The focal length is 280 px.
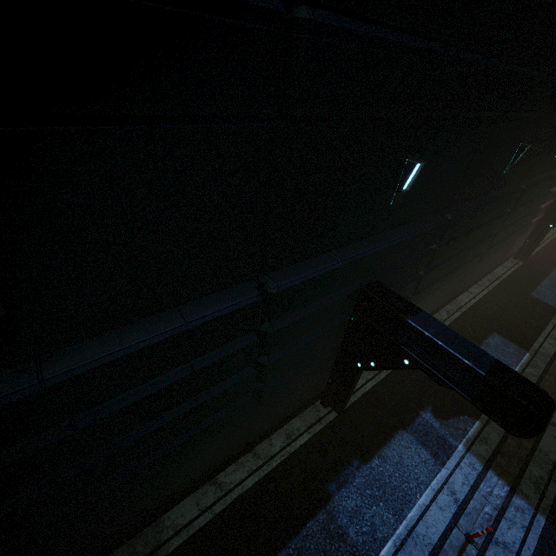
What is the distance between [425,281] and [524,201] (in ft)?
22.4

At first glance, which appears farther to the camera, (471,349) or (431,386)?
(431,386)

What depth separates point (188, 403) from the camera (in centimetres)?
470

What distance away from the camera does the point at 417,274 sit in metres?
8.49

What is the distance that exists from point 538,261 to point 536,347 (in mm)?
9862

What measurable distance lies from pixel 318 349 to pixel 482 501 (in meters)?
6.20

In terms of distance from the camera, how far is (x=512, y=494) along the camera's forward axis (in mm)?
7648

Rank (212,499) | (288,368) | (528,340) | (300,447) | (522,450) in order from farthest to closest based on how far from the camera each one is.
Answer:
1. (528,340)
2. (522,450)
3. (300,447)
4. (212,499)
5. (288,368)

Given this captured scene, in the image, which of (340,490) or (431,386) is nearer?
(340,490)

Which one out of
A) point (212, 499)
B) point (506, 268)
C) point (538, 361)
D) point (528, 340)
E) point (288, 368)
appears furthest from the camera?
point (506, 268)

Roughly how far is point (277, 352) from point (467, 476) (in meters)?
7.12

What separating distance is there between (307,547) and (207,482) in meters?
2.79

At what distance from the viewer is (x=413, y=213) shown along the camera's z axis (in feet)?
20.8

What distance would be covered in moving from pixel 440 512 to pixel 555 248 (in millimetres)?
22685

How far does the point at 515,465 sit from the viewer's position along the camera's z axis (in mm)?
8219

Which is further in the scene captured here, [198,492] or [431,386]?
[431,386]

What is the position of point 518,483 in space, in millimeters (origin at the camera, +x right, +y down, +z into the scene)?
(6815, 5829, 7887)

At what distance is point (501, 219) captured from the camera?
35.7ft

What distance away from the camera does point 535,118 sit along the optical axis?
25.5 ft

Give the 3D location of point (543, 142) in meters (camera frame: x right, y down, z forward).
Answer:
(8.99, -4.61, 9.42)

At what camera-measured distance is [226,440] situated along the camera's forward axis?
685 centimetres

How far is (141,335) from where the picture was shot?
132 inches

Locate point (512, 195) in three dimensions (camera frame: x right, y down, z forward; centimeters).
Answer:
(831, -294, 987)
